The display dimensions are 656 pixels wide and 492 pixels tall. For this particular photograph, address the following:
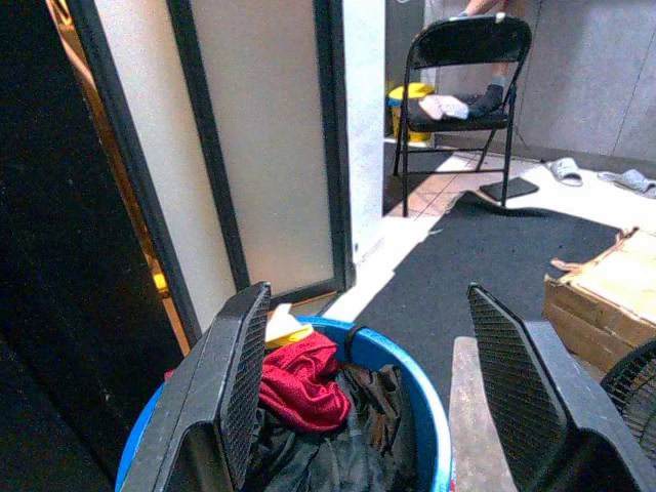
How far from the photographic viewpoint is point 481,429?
0.91 metres

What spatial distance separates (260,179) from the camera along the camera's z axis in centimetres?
103.9

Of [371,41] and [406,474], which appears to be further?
[371,41]

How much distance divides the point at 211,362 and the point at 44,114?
1.142 ft

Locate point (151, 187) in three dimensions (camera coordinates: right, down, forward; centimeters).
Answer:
(-35.0, -11.0, 82.0)

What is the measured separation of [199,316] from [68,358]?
24.43 inches

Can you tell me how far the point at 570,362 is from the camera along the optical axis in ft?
0.25

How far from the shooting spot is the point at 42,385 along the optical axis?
378mm

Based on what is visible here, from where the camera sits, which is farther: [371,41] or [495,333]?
[371,41]

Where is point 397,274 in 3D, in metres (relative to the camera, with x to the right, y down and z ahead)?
(0.227, 0.104, 1.378)

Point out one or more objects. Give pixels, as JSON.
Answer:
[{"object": "folding chair", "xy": [460, 62]}]

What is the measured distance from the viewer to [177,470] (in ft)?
0.21

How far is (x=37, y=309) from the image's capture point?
0.36 m

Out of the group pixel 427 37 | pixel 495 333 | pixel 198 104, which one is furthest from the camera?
pixel 427 37

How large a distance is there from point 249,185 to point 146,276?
0.61m

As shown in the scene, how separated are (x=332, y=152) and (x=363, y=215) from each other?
26.4 centimetres

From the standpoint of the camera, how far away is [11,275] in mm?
337

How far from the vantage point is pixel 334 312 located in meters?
1.25
